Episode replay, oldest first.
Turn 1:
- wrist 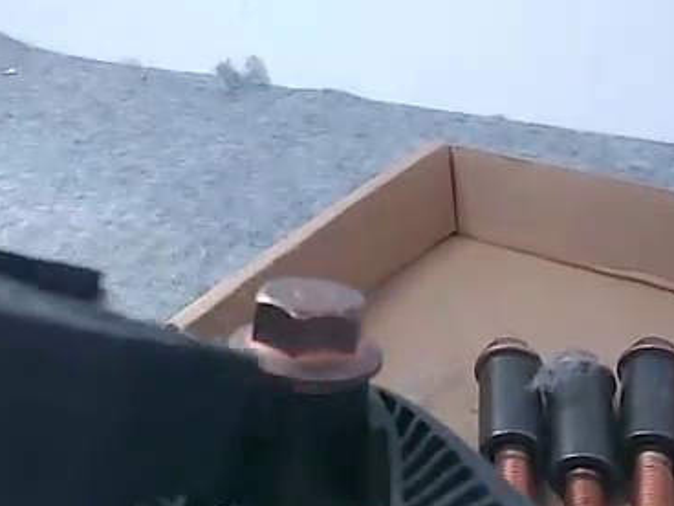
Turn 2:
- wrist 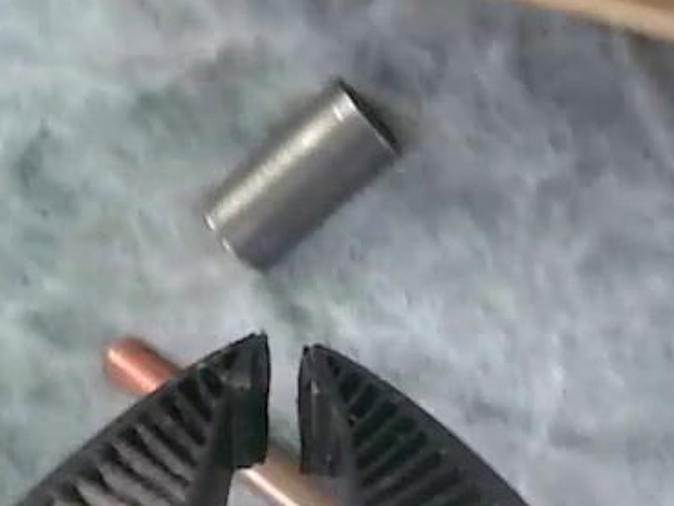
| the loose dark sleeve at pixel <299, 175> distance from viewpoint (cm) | 14.5 |
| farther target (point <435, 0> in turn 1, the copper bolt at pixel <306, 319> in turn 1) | point <435, 0> in turn 1 |
